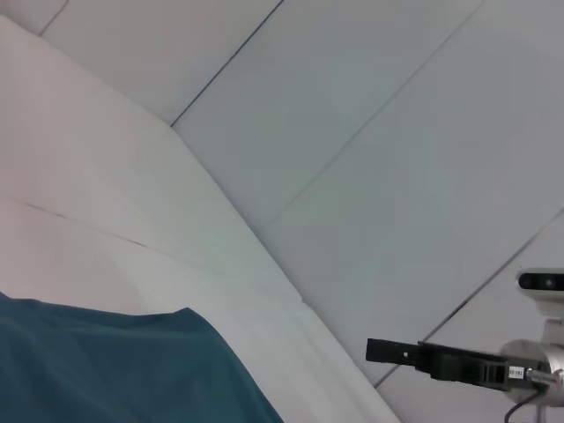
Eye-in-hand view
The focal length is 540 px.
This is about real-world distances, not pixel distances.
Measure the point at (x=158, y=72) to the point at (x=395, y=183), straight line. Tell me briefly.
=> Around 22.5 inches.
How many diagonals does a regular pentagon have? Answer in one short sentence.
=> A regular pentagon has five diagonals.
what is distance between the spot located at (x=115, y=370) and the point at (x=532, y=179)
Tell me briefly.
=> Around 31.0 inches, point to point.
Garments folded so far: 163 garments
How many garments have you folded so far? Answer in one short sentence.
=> I have folded 163 garments so far.
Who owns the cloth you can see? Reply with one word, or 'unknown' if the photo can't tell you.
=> Unknown
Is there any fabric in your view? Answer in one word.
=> Yes
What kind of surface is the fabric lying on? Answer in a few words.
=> A plain white surface
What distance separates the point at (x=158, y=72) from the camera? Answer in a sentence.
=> That's 46.7 inches.
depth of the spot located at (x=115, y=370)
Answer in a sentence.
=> Its depth is about 14.2 inches.
